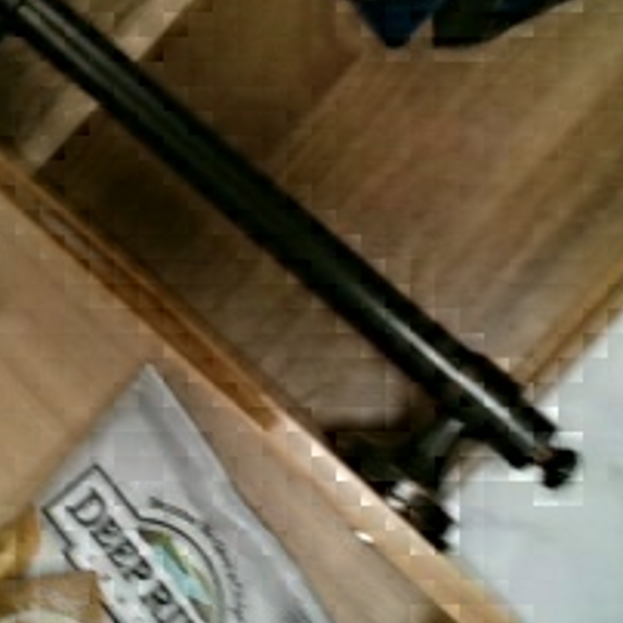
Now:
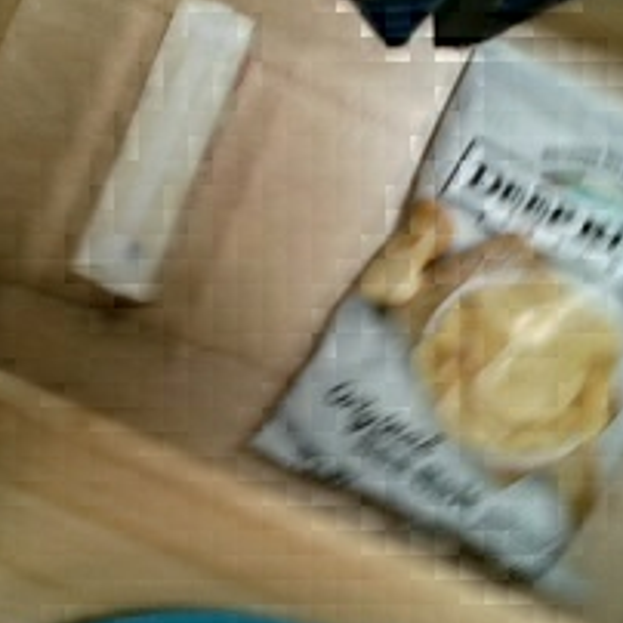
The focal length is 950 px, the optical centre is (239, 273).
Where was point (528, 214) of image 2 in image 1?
[112, 558]
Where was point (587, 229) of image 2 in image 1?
[155, 595]
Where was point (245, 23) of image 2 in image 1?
out of view
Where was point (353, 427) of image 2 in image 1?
out of view
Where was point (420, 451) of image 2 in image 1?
out of view
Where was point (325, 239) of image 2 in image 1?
out of view
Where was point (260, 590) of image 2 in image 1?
out of view
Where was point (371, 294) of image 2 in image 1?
out of view
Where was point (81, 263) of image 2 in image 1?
out of view
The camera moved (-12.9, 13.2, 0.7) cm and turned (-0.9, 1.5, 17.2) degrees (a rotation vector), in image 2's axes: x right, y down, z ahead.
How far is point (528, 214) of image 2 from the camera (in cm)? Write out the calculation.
In image 1: (112, 558)
Lens distortion: small
Corrected for the turn = (112, 558) rotated by (0.9, -1.5, -17.2) degrees = (175, 571)
Disparity in y = 571 - 214 = 357 px
Pixels from centre = 571 - 273 = 298 px
Depth = (focal length * move down - pixels from centre * move ahead) / disparity = (950 * 13.2 - 298 * 0.7) / 357 = (12540 - 208.6) / 357 = 12331.4 / 357 = 34.5 cm
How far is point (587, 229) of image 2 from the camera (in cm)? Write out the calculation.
In image 1: (155, 595)
Lens distortion: small
Corrected for the turn = (155, 595) rotated by (0.9, -1.5, -17.2) degrees = (227, 593)
Disparity in y = 593 - 229 = 364 px
Pixels from centre = 593 - 273 = 320 px
Depth = (focal length * move down - pixels from centre * move ahead) / disparity = (950 * 13.2 - 320 * 0.7) / 364 = (12540 - 224) / 364 = 12316 / 364 = 33.8 cm
